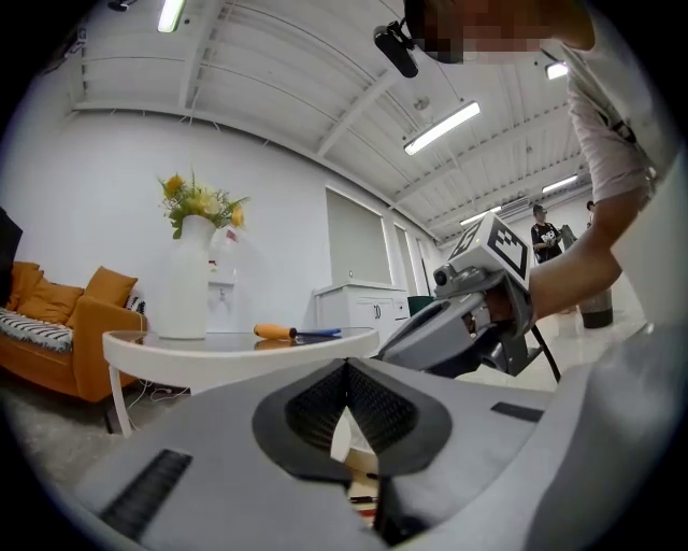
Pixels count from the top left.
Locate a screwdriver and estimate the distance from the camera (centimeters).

273,334, 25 cm

